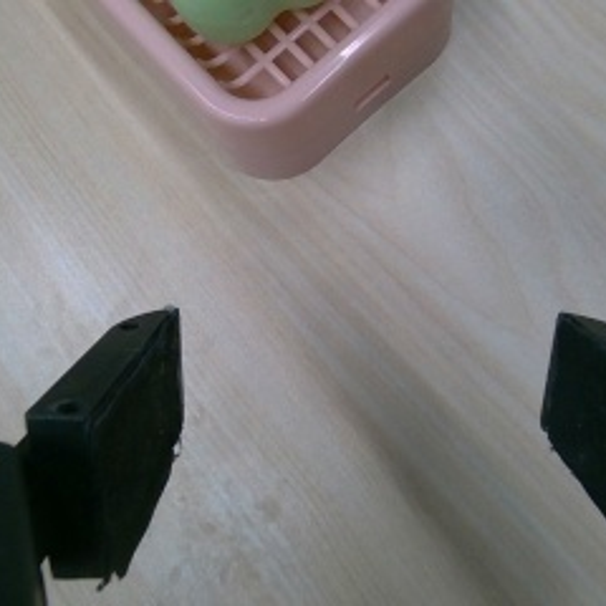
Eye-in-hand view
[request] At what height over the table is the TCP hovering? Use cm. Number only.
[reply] 5.0
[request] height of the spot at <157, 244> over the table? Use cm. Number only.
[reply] 0.0
